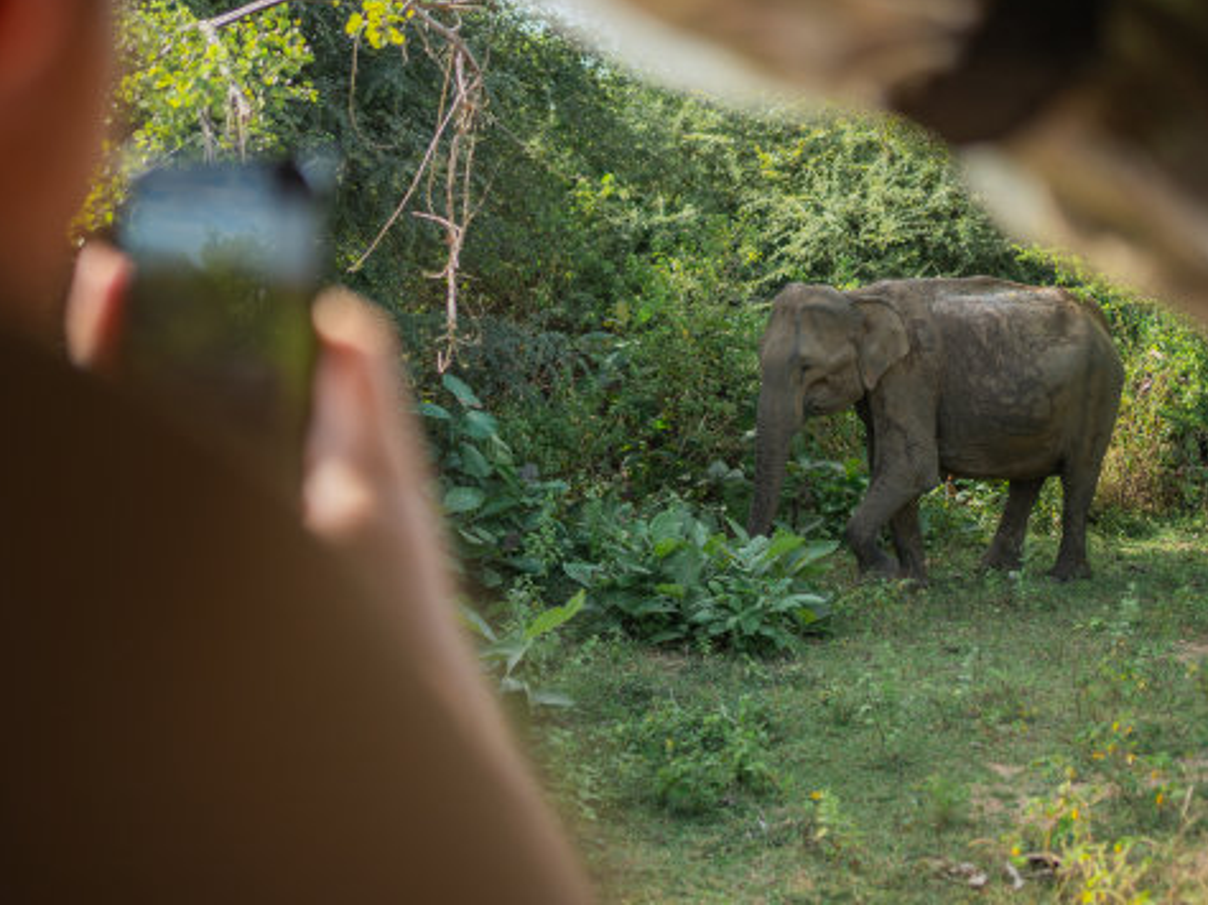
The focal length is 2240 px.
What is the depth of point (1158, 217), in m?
0.972
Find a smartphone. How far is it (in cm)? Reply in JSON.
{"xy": [225, 307], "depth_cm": 94.7}
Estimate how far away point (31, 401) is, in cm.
92.2
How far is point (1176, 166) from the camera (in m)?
0.971
